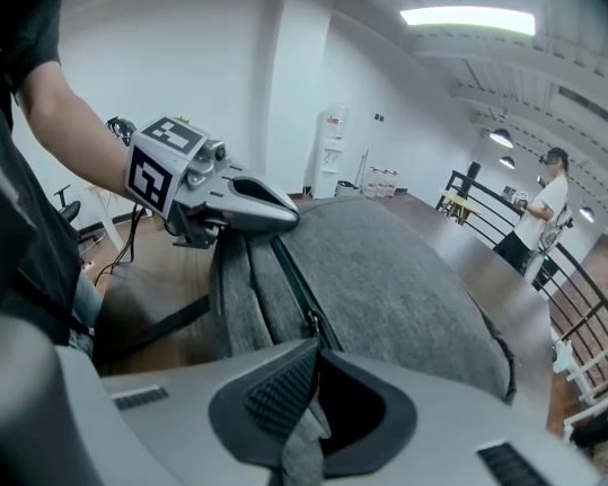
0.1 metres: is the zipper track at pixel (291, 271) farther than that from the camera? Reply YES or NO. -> YES
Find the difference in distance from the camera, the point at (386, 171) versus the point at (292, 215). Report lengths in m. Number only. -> 2.809
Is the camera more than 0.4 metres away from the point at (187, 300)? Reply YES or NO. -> NO
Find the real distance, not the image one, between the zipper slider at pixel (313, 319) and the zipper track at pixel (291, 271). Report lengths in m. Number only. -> 0.062
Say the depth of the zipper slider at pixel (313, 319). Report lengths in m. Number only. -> 0.121
